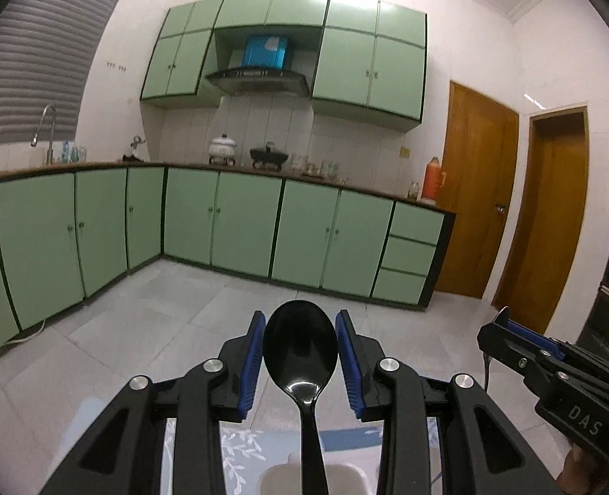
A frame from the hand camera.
- Find the real distance, not the image one, between pixel (x=248, y=78) and pixel (x=184, y=384). Report lengths in meters. Format: JSON
- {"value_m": 2.0}
- If I'm looking through this camera, how far away is pixel (x=235, y=334) (meters)? Format: JSON
- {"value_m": 1.2}
- Find the distance between pixel (x=451, y=95) and the camera. Report lengths in meters. Format: JSON
- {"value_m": 1.7}
- Which has the lower depth value, pixel (x=225, y=108) or pixel (x=392, y=271)? Format: JSON
- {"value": "pixel (x=392, y=271)"}
- From this vantage point, how far off is pixel (x=173, y=94) (meters)? Format: JSON
- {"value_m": 1.6}
- Judging by depth only, is pixel (x=184, y=384) nearer to the viewer than pixel (x=248, y=78)? Format: JSON
- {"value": true}
- Please determine how far apart pixel (x=173, y=94) and pixel (x=451, y=95) are. Report lengths in meters. Format: JSON
- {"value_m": 2.4}
